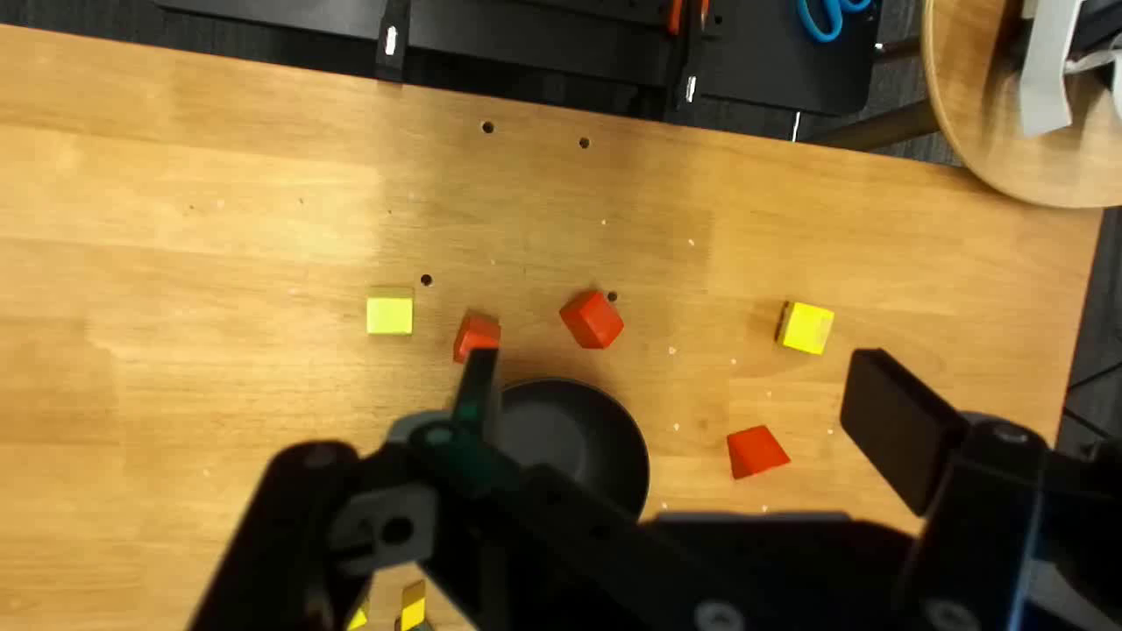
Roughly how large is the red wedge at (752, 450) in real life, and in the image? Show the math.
True size ~ 4.7 cm
Edge pixels: (729, 458), (779, 443)
Size in the image = sqrt((779 - 729)**2 + (458 - 443)**2) = 52 px
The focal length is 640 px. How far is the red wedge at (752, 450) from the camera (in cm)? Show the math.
Distance = focal length * true size / size in the image = 640 * 4.7 / 52 = 57.8 cm
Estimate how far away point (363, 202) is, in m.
0.51
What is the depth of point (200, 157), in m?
0.48
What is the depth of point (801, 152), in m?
0.58
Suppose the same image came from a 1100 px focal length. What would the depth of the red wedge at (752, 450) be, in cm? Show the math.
Distance = focal length * true size / size in the image = 1100 * 4.7 / 52 = 99.4 cm
